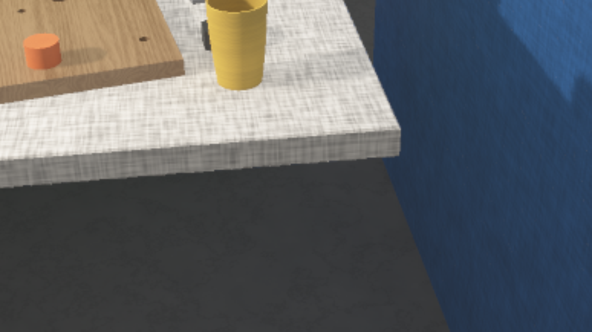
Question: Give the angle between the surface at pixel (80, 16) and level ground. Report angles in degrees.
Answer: 0 degrees

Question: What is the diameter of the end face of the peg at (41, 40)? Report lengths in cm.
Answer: 3.2 centimeters

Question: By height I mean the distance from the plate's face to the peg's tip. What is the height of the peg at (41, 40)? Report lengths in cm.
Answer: 2.2 centimeters

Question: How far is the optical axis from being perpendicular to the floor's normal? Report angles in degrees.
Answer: 34 degrees

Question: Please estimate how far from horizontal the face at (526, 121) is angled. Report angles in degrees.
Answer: 90 degrees

